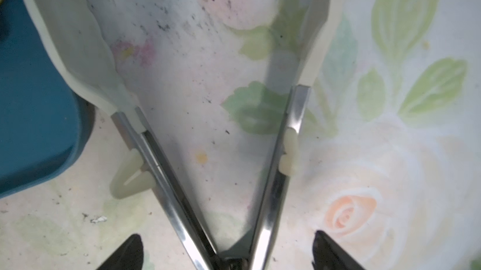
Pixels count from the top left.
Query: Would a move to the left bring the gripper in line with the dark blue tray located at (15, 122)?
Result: Yes.
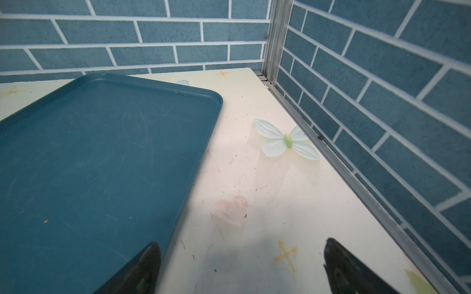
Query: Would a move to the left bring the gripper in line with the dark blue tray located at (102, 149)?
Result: Yes.
